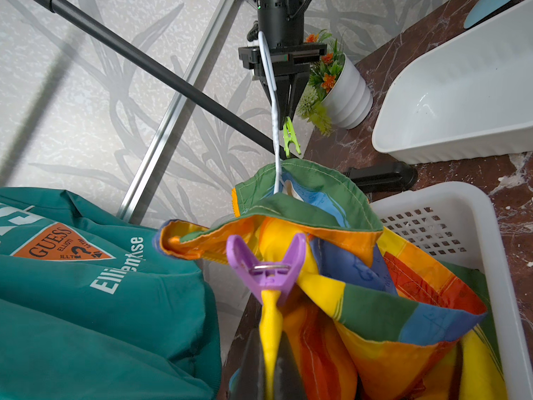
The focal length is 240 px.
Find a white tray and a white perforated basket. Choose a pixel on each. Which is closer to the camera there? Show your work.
White tray: at (511, 90), depth ≈ 30.9 cm
White perforated basket: at (443, 217), depth ≈ 24.6 cm
Compare the depths: 24.6 < 30.9
Closer: white perforated basket
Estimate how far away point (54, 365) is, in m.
0.15
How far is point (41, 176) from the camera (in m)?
0.52
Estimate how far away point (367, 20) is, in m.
0.64
